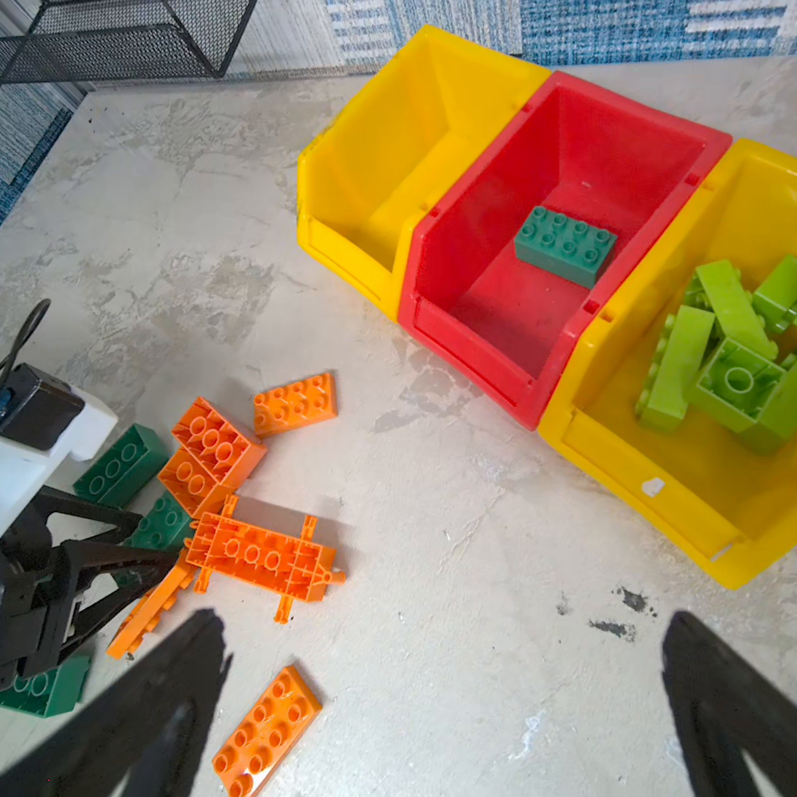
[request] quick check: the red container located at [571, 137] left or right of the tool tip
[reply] The red container located at [571, 137]? right.
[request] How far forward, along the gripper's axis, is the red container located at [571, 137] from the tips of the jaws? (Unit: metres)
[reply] Around 0.289 m to go.
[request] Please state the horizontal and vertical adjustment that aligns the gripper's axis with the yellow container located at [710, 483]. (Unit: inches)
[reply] Move 6.1 in to the right and 2.7 in down.
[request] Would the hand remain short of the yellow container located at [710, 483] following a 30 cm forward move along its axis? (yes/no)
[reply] no
